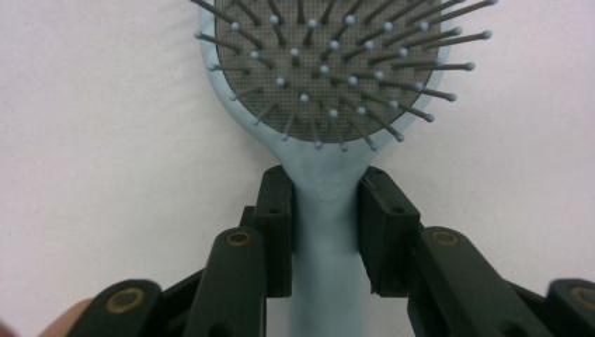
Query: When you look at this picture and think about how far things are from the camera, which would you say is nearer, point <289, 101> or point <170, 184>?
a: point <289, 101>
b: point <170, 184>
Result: a: point <289, 101>
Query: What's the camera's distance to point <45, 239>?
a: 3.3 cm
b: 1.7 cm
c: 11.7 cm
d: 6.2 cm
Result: c: 11.7 cm
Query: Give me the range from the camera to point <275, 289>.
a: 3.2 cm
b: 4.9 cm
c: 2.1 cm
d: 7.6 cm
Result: d: 7.6 cm
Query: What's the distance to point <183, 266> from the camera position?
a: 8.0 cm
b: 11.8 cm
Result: b: 11.8 cm
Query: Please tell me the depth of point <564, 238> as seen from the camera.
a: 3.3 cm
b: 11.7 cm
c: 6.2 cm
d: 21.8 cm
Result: b: 11.7 cm
